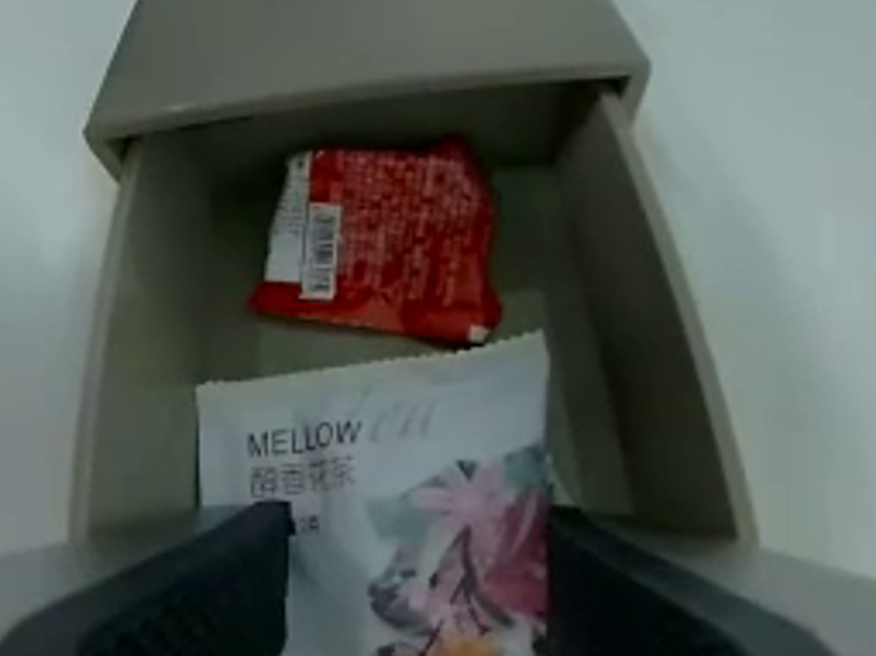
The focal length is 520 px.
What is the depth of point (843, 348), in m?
0.13
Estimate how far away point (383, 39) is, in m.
0.10
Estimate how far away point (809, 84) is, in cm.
18.7
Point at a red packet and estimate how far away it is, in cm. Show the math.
Position in the image: (379, 242)
Opposite edges: (269, 242), (489, 242)
Size in the image = 489 - 269 = 220 px
Real size ~ 5.8 cm
Depth = focal length * real size / size in the image = 520 * 5.8 / 220 = 13.7 cm
